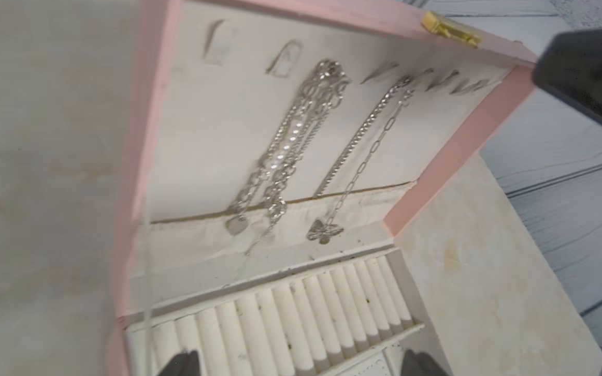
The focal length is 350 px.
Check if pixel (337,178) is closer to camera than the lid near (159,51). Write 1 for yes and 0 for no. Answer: 0
